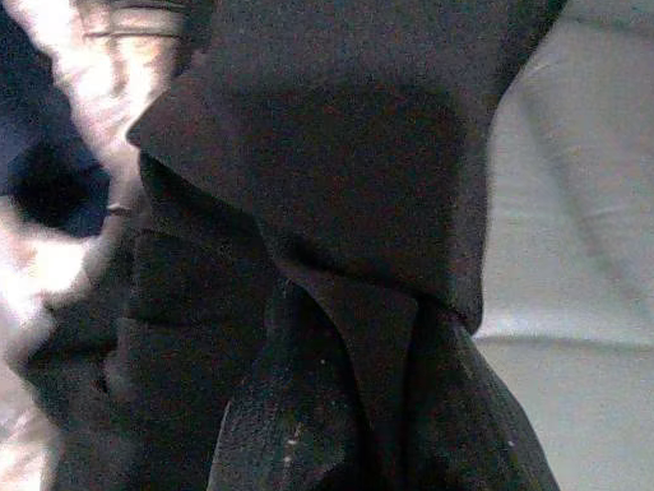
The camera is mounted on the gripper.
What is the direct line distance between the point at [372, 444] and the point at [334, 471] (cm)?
About 0.9 cm.
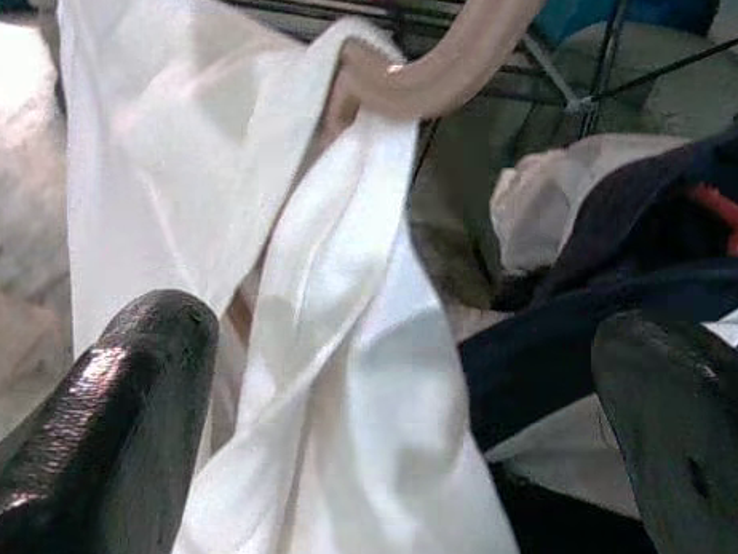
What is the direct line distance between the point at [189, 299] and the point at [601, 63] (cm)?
About 79.8 cm.
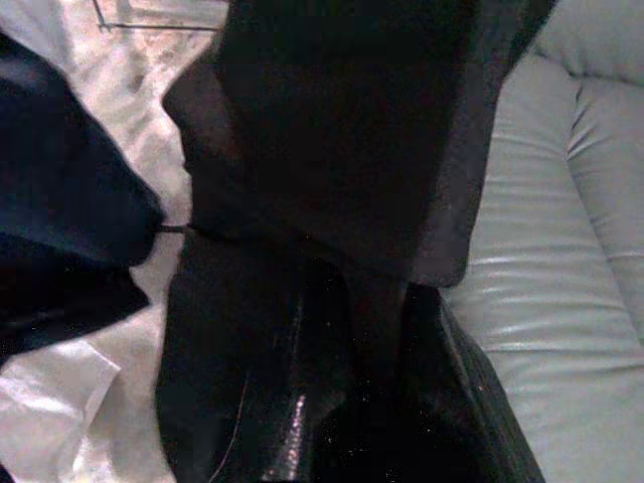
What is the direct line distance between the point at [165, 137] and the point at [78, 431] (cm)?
About 62.4 cm.
